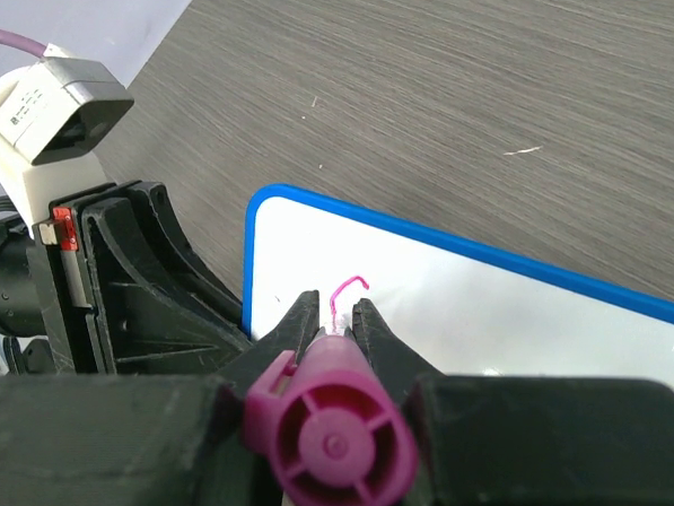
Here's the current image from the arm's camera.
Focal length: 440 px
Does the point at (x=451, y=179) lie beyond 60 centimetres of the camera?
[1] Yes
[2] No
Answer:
2
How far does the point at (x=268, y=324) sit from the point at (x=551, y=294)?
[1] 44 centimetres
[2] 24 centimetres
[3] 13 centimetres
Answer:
3
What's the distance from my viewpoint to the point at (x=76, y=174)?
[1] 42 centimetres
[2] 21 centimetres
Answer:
2
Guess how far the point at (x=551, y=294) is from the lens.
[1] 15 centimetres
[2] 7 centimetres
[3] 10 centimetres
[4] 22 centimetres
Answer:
1
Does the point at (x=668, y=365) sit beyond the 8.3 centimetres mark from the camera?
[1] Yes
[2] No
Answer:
1
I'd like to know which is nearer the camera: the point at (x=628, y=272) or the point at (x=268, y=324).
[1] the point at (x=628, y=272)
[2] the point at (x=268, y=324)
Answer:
2
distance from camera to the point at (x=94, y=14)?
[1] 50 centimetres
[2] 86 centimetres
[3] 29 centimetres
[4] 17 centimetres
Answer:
1
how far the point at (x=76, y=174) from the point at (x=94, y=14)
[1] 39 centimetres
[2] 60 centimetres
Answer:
1
